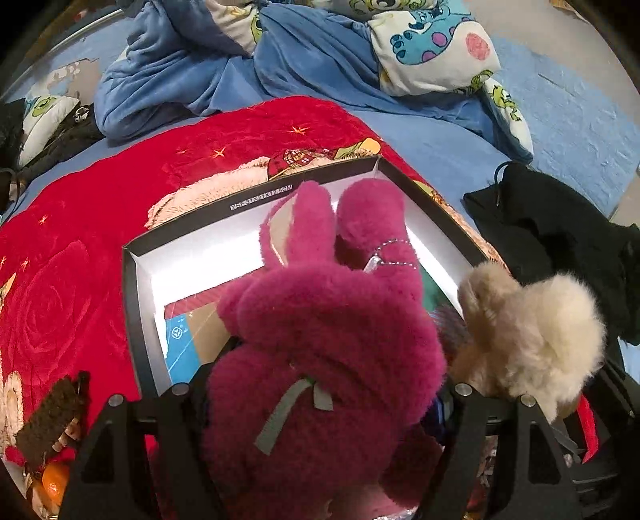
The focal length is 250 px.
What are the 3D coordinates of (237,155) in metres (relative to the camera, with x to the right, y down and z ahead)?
(-0.099, -0.142, 0.256)

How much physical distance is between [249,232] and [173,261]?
0.187 ft

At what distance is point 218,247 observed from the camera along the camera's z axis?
155 mm

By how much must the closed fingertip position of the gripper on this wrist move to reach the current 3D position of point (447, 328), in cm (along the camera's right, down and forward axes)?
(8.1, 0.0, 0.8)

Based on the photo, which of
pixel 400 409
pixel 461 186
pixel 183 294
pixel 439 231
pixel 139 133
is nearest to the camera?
pixel 400 409

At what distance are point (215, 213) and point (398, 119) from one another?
46.7cm

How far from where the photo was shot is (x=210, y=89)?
14.26 inches

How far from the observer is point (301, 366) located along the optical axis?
0.07 meters

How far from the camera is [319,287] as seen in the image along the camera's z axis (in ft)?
0.25

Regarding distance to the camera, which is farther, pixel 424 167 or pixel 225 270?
pixel 424 167

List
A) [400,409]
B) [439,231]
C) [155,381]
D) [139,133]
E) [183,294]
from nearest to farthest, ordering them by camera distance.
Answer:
[400,409], [155,381], [183,294], [439,231], [139,133]

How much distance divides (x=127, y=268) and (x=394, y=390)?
0.504ft

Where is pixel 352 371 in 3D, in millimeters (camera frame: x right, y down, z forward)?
(9, 28, 67)

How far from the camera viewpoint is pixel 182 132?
302 mm

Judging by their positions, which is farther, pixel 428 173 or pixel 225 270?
pixel 428 173

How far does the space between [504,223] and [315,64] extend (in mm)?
498

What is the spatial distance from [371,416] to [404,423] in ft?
0.04

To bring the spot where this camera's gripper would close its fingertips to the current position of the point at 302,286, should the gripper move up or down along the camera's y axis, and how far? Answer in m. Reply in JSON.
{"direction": "up", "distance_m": 0.031}

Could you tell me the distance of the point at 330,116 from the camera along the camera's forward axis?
334 mm

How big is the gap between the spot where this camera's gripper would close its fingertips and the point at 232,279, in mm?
67

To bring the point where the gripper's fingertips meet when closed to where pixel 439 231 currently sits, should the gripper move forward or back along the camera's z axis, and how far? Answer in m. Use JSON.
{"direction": "forward", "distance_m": 0.030}

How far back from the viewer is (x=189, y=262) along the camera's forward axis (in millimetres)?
148

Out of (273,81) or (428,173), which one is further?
(273,81)

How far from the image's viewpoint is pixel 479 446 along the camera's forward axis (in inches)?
1.67

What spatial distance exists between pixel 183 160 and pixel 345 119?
0.25 meters

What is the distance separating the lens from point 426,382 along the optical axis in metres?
0.06

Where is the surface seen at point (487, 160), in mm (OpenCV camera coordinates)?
(342, -232, 376)
